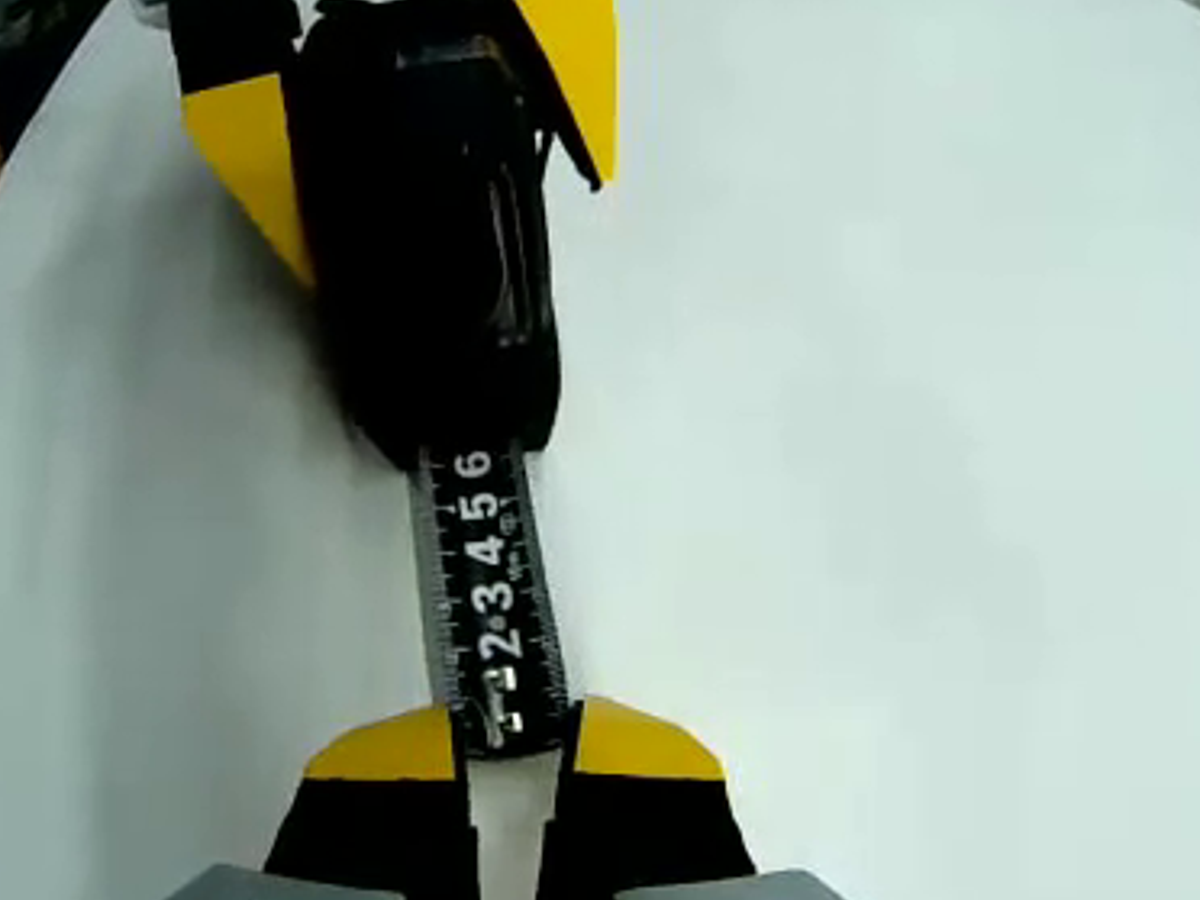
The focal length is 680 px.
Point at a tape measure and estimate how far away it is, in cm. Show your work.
Pixel: (498, 669)
Endpoints: (427, 614), (545, 594)
Span in pixels = √((545 - 427)² + (614 - 594)²) = 120 px
Physical span ≈ 2.2 cm
Distance = focal length · physical span / span in pixels = 680 · 2.2 / 120 = 12.5 cm
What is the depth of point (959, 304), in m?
0.177
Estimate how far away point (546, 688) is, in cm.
11.4
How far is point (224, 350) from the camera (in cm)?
17.8
